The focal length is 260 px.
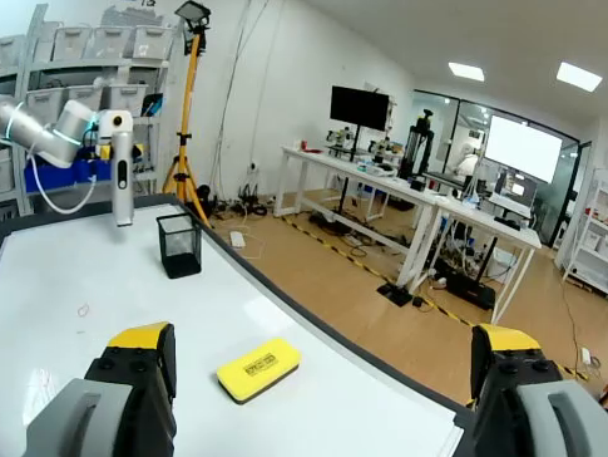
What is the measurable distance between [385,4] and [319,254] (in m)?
2.894

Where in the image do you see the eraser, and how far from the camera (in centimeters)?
[257, 368], 29.0 centimeters

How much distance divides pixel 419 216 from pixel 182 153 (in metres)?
3.080

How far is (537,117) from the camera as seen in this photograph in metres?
3.522

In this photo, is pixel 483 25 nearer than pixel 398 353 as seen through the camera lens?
No

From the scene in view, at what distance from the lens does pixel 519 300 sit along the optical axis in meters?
1.848

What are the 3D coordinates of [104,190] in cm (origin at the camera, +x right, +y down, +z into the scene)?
(-168.3, -28.9, 174.0)

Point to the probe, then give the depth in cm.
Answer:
(119, 190), 42.4 cm

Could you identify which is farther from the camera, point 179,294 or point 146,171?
point 146,171

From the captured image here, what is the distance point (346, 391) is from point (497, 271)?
2.601 meters

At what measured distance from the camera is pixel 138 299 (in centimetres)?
37.7

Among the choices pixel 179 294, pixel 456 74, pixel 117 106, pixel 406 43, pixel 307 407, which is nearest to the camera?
pixel 307 407

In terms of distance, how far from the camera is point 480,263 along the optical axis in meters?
2.293

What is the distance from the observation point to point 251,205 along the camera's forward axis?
290.3 centimetres

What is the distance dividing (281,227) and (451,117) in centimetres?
457.7

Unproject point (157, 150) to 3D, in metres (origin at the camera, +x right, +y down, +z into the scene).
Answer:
(-1.178, -0.600, 1.806)

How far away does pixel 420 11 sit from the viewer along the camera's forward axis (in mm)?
2036

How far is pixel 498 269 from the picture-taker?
2.089m

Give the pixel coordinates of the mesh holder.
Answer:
(177, 244)

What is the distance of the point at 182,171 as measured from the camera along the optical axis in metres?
1.792
